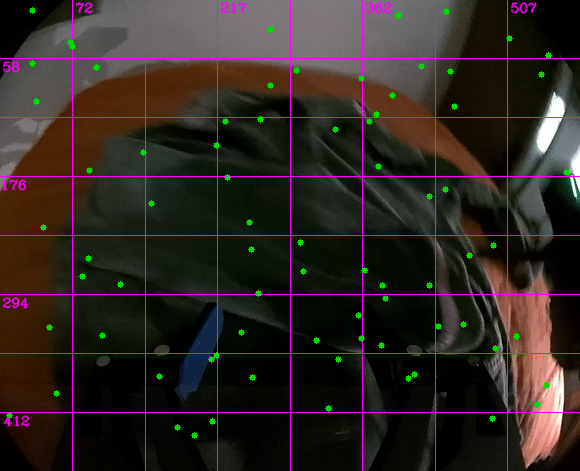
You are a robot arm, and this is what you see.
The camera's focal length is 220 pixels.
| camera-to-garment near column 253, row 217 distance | 7.8 inches. |
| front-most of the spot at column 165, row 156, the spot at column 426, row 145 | The spot at column 165, row 156. |
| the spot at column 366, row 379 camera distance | 5.7 inches. |
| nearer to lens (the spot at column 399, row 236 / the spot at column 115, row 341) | The spot at column 115, row 341. |
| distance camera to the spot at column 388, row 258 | 7.6 inches. |
